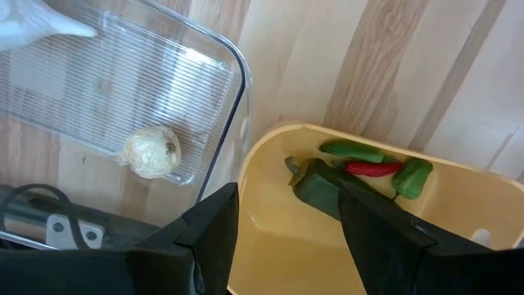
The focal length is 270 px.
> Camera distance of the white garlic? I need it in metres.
approx. 0.204 meters
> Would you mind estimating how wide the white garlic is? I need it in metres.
approx. 0.045 meters
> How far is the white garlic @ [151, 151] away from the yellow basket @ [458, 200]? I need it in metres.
approx. 0.263 meters
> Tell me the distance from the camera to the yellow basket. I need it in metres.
approx. 0.231 meters
